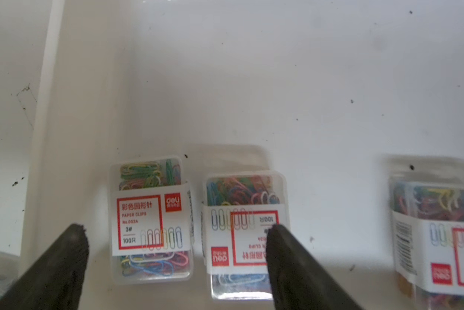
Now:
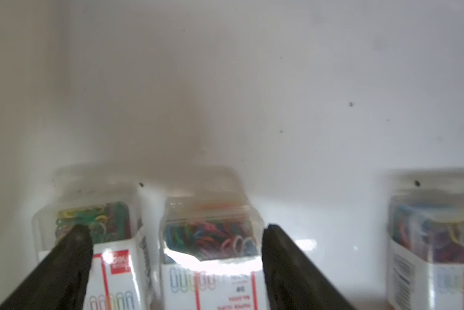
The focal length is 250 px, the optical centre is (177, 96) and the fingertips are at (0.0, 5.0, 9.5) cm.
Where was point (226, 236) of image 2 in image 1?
[254, 192]
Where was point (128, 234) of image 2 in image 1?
[179, 182]
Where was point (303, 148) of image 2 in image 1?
[315, 131]
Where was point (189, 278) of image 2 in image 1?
[227, 219]
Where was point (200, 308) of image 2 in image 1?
[234, 244]
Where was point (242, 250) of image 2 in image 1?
[268, 202]
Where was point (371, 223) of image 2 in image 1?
[374, 197]
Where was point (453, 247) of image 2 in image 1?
[442, 213]
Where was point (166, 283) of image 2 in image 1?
[208, 222]
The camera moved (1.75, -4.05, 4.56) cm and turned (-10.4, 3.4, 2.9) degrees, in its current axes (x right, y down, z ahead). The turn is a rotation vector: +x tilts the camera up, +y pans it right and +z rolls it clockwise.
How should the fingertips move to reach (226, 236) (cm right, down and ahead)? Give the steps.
Match in image 1: (254, 192)
Lens distortion: small
Without the rotation = (254, 192) rotated by (10.4, -3.4, -2.9) degrees = (238, 138)
Disparity in y = 138 - 236 = -98 px
Pixels from centre = 138 - 96 = 42 px
Depth = (focal length × move down - pixels from centre × move ahead) / disparity = (250 × (-4.05) - 42 × 4.56) / (-98) = (-1012.5 - 191.52) / (-98) = -1204.02 / (-98) = 12.3 cm
Right of the camera ≈ 2.4 cm
Down from the camera ≈ 6.5 cm
From the fingertips = (right, down, depth) - fingertips = (2.4, 6.5, 12.3) - (0.0, 5.0, 9.5) = (2.4, 1.5, 2.8) cm
Between the fingers? no
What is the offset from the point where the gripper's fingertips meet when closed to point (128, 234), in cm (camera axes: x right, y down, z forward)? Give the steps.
Match in image 1: (179, 182)
Lens distortion: small
Without the rotation = (179, 182) rotated by (10.4, -3.4, -2.9) degrees = (167, 134)
Disparity in y = 134 - 234 = -100 px
Pixels from centre = 134 - 96 = 38 px
Depth = (focal length × move down - pixels from centre × move ahead) / disparity = (250 × (-4.05) - 38 × 4.56) / (-100) = (-1012.5 - 173.28) / (-100) = -1185.78 / (-100) = 11.9 cm
Right of the camera ≈ -2.3 cm
Down from the camera ≈ 6.2 cm
From the fingertips = (right, down, depth) - fingertips = (-2.3, 6.2, 11.9) - (0.0, 5.0, 9.5) = (-2.3, 1.2, 2.4) cm
Between the fingers? no
